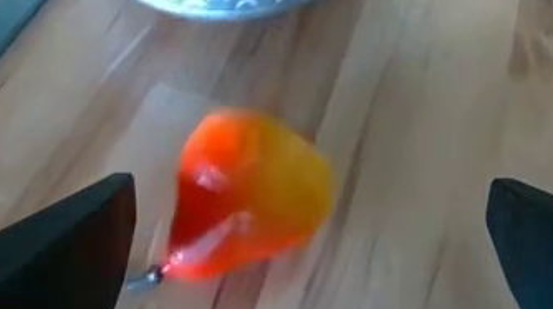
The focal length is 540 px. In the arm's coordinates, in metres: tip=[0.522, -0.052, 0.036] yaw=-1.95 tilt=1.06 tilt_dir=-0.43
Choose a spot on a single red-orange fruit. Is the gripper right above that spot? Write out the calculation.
Single red-orange fruit: at (247, 213)
Going straight down, the gripper lands at: (312, 210)
Offset right in the picture ≈ -0.014 m
Offset up in the picture ≈ -0.009 m
Picture right, in the arm's axes = (cos(yaw), sin(yaw)) = (cos(-1.95), sin(-1.95)) = (-0.370, -0.929)
Picture up, in the arm's axes = (-sin(yaw), cos(yaw)) = (0.929, -0.370)
Move = offset right × picture right + offset up × picture up = -0.014 × (-0.370, -0.929) + (-0.009) × (0.929, -0.370) = (-0.003, 0.016) m
New position = tip + move = (0.522, -0.052) + (-0.003, 0.016) = (0.519, -0.036) m
Distance to move = √((-0.003)² + 0.016²) = 0.016 m
Lined up (within 0.02 m)? 0.016 < 0.02, so yes
